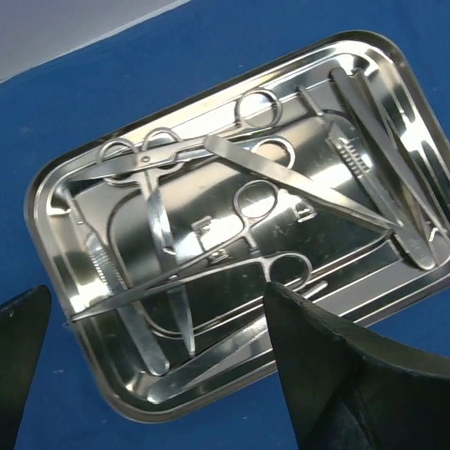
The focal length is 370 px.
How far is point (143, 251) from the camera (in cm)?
21.7
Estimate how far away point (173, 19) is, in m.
0.231
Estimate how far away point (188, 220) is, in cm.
21.9
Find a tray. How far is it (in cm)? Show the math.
Location: (91, 225)
Edge pixels: (64, 311), (444, 137)
Size in the image = √((444 − 64)² + (311 − 137)²) = 418 px
Physical size ≈ 24.8 cm
Distance = focal length × physical size / size in the image = 370 × 24.8 / 418 = 22.0 cm
